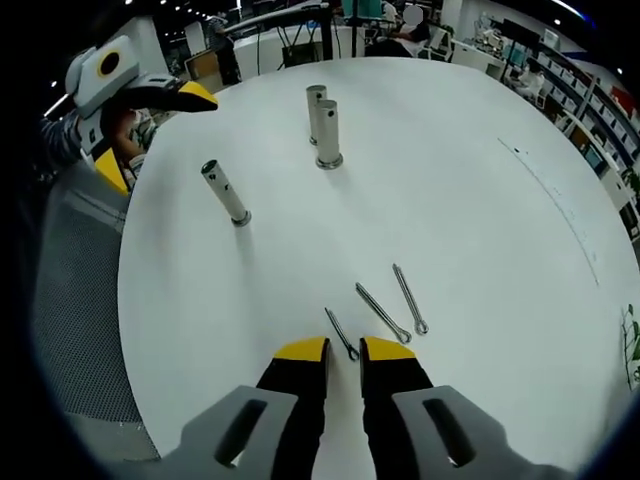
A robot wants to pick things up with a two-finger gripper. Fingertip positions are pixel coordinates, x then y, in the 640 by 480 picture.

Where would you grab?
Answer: [[306, 131], [351, 136]]

